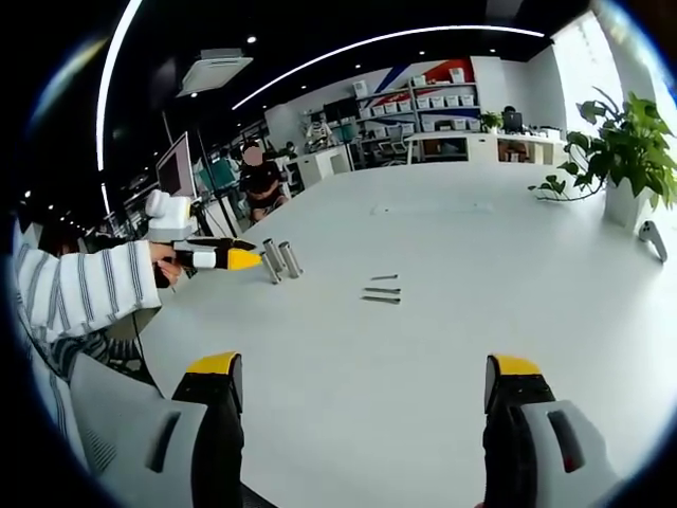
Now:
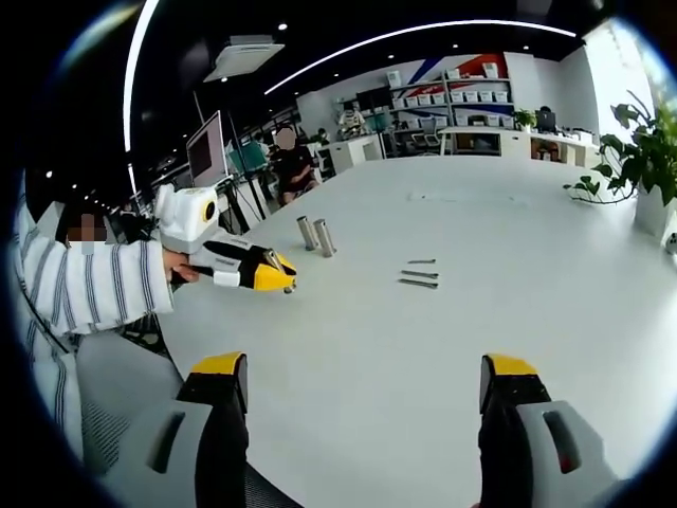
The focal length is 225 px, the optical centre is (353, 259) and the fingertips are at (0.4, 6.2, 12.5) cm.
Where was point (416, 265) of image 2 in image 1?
[379, 281]
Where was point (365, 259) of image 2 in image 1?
[330, 278]
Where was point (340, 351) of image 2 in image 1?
[308, 369]
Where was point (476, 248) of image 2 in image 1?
[439, 258]
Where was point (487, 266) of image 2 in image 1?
[450, 276]
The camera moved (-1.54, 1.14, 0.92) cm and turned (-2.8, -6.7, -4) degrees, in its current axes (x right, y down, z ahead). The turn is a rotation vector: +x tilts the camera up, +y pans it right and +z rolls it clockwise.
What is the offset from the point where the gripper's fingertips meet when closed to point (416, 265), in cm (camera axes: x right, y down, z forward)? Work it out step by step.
Same point in image 1: (379, 281)
Lens distortion: too large to triangulate
Estimated depth ≈ 31.2 cm
Right of the camera ≈ 9.0 cm
Down from the camera ≈ 0.9 cm
From the fingertips = (right, down, depth) - fingertips = (9.0, 0.9, 31.2) - (0.4, 6.2, 12.5) = (8.6, -5.3, 18.7) cm
Between the fingers? no
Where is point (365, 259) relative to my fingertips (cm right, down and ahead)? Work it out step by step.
Same point in image 1: (330, 278)
Lens distortion: small
With the camera's turn undone = (330, 278) rotated by (2.8, 6.7, 4) degrees = (356, 266)
Disparity in x = 356 - 365 = -9 px, too small to triangulate
Estimated depth ≈ 35.5 cm
Right of the camera = (x - centre x) · depth / focal length = (365 - 353) · 35.5 / 225 = 1.9 cm
Down from the camera = (y - centre y) · depth / focal length = (259 - 259) · 35.5 / 225 = 0.0 cm
From the fingertips = (right, down, depth) - fingertips = (1.9, 0.0, 35.5) - (0.4, 6.2, 12.5) = (1.5, -6.2, 23.0) cm
Between the fingers? no
